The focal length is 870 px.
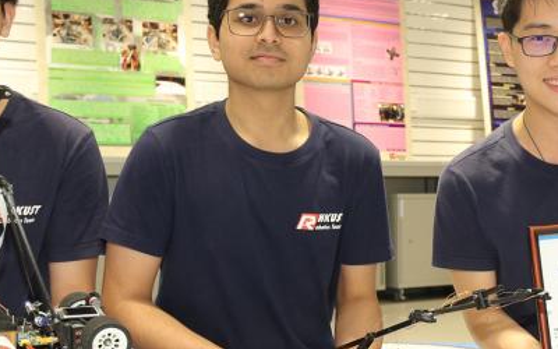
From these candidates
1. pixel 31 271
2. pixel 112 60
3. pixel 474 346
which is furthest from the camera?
pixel 112 60

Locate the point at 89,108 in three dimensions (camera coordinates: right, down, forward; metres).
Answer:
(-1.50, -0.52, 6.98)

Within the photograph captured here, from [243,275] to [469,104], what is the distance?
24.1 ft

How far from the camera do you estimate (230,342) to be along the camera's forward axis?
6.44 feet

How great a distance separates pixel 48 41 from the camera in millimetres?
6832

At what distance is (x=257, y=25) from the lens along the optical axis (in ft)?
6.48

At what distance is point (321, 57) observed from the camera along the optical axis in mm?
8058

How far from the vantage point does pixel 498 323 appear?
1962 mm

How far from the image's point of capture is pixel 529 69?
2062 millimetres

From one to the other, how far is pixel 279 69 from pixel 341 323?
634 millimetres

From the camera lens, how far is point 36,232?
1898 millimetres

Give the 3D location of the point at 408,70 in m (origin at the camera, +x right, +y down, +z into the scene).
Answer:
(1.27, -1.01, 8.56)

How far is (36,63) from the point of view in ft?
22.4

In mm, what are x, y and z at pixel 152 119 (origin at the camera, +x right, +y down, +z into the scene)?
(-1035, -446, 7188)

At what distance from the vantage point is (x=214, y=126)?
204 cm

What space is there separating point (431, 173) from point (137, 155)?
5.55 meters

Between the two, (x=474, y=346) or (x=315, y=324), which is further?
(x=474, y=346)

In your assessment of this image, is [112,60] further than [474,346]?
Yes

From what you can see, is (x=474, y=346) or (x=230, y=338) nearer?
(x=230, y=338)

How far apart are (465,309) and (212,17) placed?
910 mm

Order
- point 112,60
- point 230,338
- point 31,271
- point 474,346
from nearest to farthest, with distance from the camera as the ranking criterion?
point 31,271 → point 230,338 → point 474,346 → point 112,60

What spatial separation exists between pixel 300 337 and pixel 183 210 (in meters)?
0.40

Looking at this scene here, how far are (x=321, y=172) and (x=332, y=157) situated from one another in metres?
0.06
